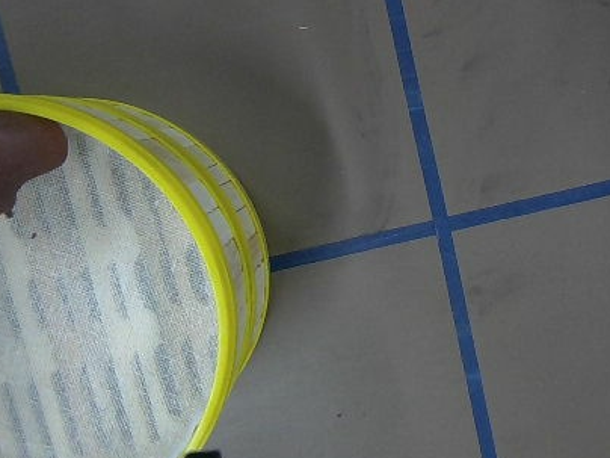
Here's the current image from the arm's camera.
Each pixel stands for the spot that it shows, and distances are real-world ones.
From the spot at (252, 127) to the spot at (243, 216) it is 2.3 inches.
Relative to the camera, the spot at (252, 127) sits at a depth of 17.4 inches.
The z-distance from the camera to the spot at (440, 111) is 16.9 inches.
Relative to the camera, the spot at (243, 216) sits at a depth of 16.6 inches.
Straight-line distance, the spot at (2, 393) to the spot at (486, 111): 12.5 inches.
